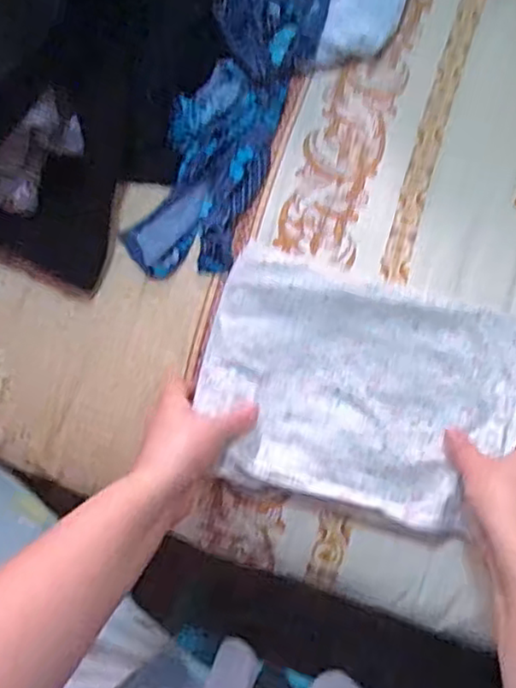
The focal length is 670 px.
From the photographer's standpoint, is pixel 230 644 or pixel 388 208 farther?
pixel 388 208

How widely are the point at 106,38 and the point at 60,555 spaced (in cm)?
41.1

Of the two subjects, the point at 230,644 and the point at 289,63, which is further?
the point at 289,63

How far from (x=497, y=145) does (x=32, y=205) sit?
44.1 cm

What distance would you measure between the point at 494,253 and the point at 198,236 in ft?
0.885

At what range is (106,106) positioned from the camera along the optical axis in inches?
22.65

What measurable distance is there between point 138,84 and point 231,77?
0.094 metres

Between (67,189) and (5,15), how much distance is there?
14.2cm

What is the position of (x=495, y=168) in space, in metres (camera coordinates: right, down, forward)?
(0.229, -0.169, 0.631)

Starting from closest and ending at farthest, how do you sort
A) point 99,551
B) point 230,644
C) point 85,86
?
point 99,551, point 230,644, point 85,86

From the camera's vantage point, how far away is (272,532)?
548 millimetres

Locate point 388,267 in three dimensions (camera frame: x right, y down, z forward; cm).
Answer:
(11.6, -6.8, 59.1)

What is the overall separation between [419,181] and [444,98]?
100mm

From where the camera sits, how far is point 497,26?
0.670 m

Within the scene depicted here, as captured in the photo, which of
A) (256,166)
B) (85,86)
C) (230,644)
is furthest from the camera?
(256,166)

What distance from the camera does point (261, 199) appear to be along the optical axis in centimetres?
60.7

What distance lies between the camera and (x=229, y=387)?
540mm

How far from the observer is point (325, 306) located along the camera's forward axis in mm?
556

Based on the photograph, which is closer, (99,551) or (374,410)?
(99,551)

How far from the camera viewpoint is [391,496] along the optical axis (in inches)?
20.64

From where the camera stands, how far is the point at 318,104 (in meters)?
0.644

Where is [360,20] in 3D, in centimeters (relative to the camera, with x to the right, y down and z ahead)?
(10.2, -32.3, 64.7)

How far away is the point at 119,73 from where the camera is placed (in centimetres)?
57.2
